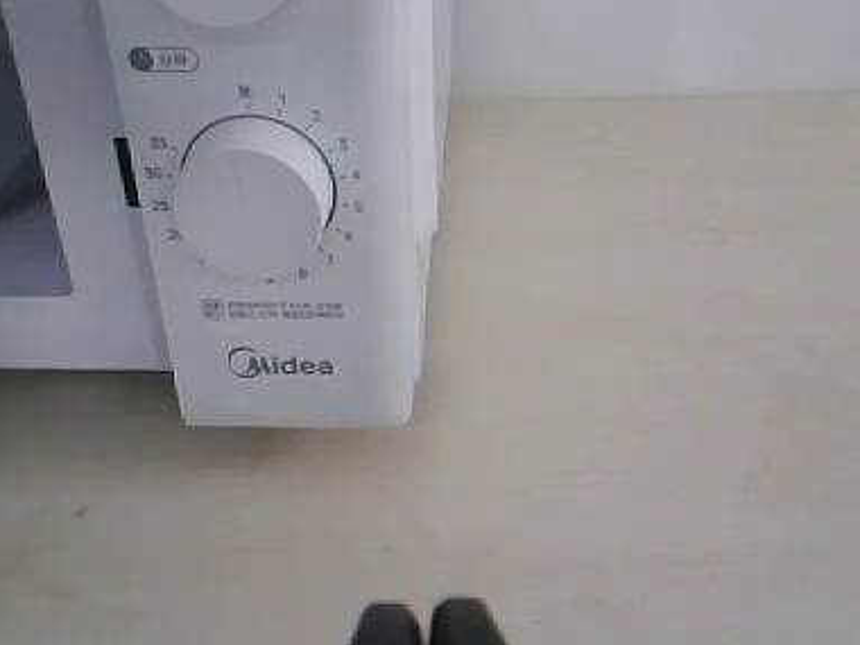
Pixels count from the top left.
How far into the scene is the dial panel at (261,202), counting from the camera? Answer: 0.32 m
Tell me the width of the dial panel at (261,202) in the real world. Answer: 0.04 m
